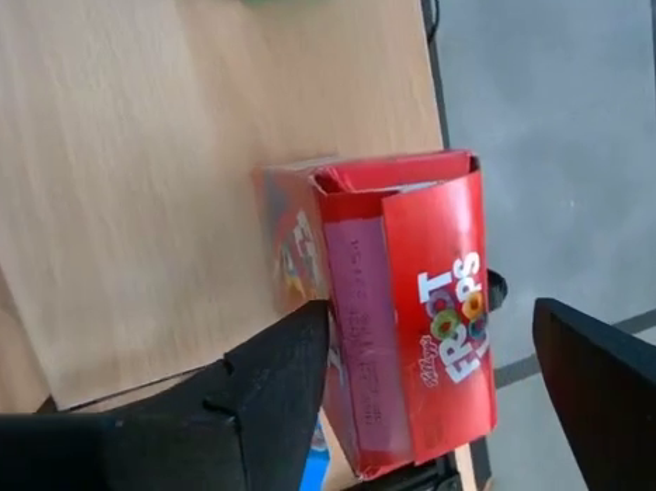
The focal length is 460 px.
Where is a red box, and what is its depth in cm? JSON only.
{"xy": [374, 222], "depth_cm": 9.3}
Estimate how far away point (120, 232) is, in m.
0.189
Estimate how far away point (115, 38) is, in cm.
17.7
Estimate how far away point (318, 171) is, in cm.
9.6
